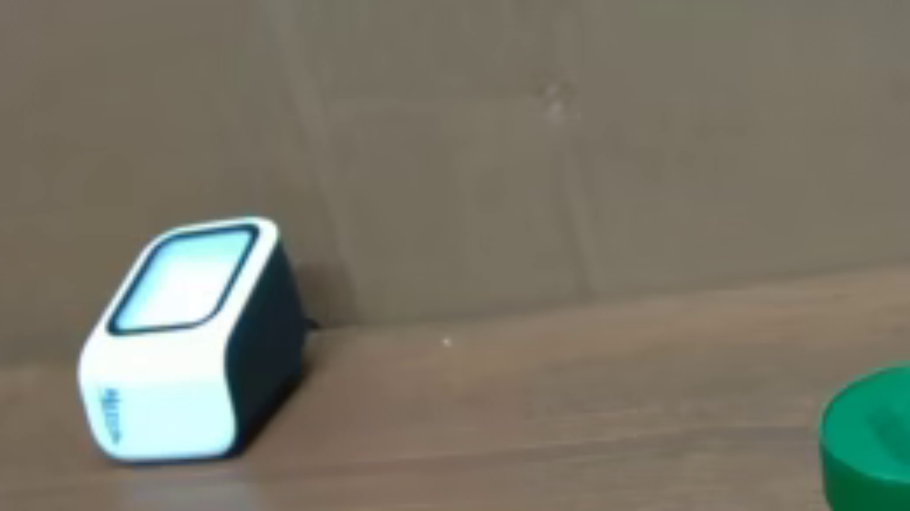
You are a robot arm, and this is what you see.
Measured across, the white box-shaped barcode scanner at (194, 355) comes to one hundred twenty-two millimetres.
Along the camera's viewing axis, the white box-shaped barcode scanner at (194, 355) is five hundred sixty-seven millimetres out.
